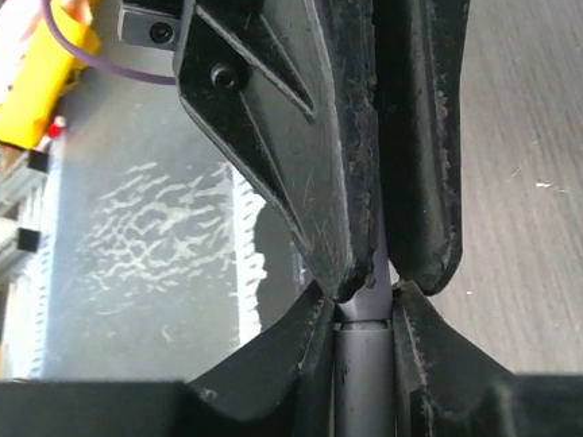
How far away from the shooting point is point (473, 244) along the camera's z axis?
12.66 inches

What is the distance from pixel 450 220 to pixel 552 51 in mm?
253

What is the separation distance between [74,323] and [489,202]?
0.489m

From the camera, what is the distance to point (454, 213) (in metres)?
0.110

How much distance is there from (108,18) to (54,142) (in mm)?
180

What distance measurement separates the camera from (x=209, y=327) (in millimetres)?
477

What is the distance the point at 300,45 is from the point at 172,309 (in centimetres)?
43.0

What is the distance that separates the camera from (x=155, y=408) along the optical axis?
35 millimetres

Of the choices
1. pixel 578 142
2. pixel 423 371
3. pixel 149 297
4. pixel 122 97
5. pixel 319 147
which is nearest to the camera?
pixel 423 371

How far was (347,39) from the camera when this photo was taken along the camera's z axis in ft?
0.351

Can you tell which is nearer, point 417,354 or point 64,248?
point 417,354

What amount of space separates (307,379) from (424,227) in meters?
0.044

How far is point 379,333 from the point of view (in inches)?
4.27

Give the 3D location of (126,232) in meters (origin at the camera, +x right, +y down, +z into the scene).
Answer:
(-0.164, 0.014, 0.619)

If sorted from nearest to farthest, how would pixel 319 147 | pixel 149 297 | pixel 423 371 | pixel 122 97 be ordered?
pixel 423 371 < pixel 319 147 < pixel 149 297 < pixel 122 97

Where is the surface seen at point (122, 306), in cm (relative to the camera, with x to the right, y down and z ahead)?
(-15.9, 8.5, 58.6)

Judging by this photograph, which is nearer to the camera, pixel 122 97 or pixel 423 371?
pixel 423 371

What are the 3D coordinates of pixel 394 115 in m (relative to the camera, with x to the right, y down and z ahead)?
(0.022, -0.021, 0.119)

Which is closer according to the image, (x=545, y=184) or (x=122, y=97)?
(x=545, y=184)

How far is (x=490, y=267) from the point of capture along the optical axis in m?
0.309

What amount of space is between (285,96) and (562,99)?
0.233 metres

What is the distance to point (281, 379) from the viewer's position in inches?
3.24

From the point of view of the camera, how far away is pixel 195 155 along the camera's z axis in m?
0.560
